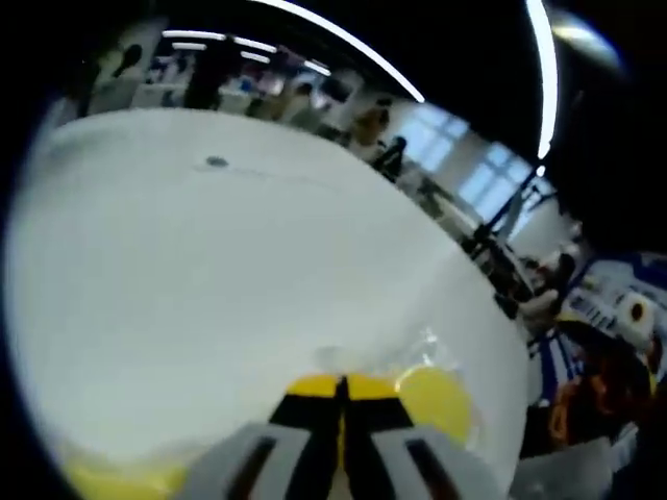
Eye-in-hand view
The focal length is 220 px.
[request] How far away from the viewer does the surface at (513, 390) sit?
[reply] around 0.239 meters
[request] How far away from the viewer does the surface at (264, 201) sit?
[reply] around 0.252 meters
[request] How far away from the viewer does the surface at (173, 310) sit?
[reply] around 0.108 meters
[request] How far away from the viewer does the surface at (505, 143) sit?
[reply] around 2.749 meters
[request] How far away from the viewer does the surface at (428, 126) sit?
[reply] around 3.671 meters
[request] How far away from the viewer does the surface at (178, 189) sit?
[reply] around 0.183 meters
